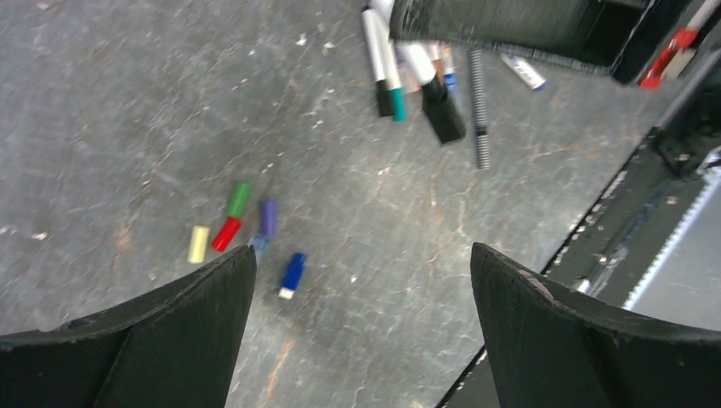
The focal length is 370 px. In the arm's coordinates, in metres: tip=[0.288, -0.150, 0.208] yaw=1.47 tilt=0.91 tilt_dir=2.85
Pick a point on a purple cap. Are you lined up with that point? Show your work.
Purple cap: at (269, 206)
Going straight down, the gripper lands at: (311, 226)
Gap right in the picture ~ -0.038 m
Gap up in the picture ~ 0.020 m
Picture right, in the arm's axes = (cos(yaw), sin(yaw)) = (cos(1.47), sin(1.47)) = (0.101, 0.995)
Picture up, in the arm's axes = (-sin(yaw), cos(yaw)) = (-0.995, 0.101)
Move = gap right * picture right + gap up * picture up = -0.038 * (0.101, 0.995) + 0.020 * (-0.995, 0.101) = (-0.024, -0.036) m
Target = tip + move = (0.288, -0.150) + (-0.024, -0.036) = (0.264, -0.186) m
Distance to move = sqrt((-0.024)**2 + (-0.036)**2) = 0.043 m
Lined up (within 0.02 m)? 0.043 >= 0.02, so no
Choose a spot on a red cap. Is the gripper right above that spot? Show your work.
Red cap: at (231, 227)
Going straight down, the gripper lands at: (311, 226)
Gap right in the picture ~ -0.070 m
Gap up in the picture ~ 0.002 m
Picture right, in the arm's axes = (cos(yaw), sin(yaw)) = (cos(1.47), sin(1.47)) = (0.101, 0.995)
Picture up, in the arm's axes = (-sin(yaw), cos(yaw)) = (-0.995, 0.101)
Move = gap right * picture right + gap up * picture up = -0.070 * (0.101, 0.995) + 0.002 * (-0.995, 0.101) = (-0.009, -0.069) m
Target = tip + move = (0.288, -0.150) + (-0.009, -0.069) = (0.279, -0.219) m
Distance to move = sqrt((-0.009)**2 + (-0.069)**2) = 0.070 m
Lined up (within 0.02 m)? 0.070 >= 0.02, so no
